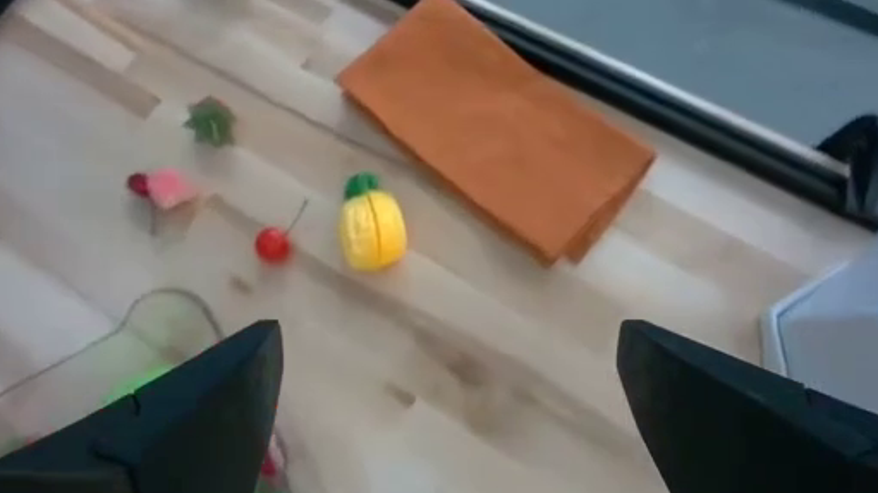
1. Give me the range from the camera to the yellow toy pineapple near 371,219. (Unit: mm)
Around 384 mm.
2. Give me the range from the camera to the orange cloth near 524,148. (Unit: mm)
Around 429 mm.
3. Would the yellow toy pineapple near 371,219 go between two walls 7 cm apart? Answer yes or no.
yes
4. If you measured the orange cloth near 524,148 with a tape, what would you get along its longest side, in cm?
Looks like 23.1 cm.
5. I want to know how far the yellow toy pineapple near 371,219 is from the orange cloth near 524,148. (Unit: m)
Straight line: 0.135 m.
